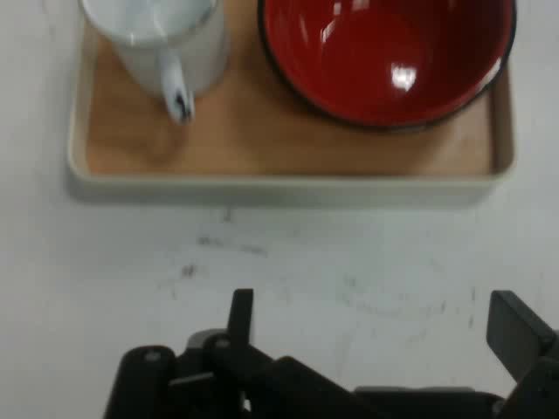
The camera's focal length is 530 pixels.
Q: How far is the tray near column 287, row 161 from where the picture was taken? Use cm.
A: ~38.3 centimetres
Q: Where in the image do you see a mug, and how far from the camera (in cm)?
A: column 157, row 39, 32.0 centimetres
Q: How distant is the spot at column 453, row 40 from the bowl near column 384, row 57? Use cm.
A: ~4.9 centimetres
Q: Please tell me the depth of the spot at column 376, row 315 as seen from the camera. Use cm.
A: ~35.9 centimetres
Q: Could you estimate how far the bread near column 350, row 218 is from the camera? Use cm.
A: not visible
